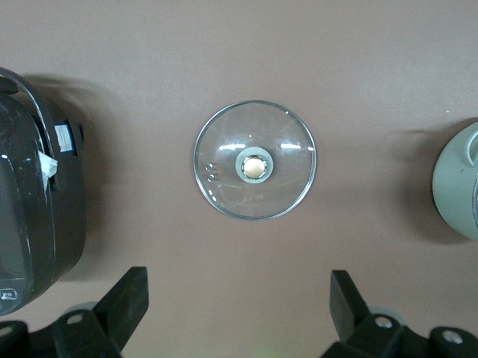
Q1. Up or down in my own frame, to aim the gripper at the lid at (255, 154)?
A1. up

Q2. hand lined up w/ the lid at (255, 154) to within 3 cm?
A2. no

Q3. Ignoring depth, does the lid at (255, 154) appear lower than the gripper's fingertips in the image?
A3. no

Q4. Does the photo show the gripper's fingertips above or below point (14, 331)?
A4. above

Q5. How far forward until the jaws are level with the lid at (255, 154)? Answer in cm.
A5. 43.0 cm

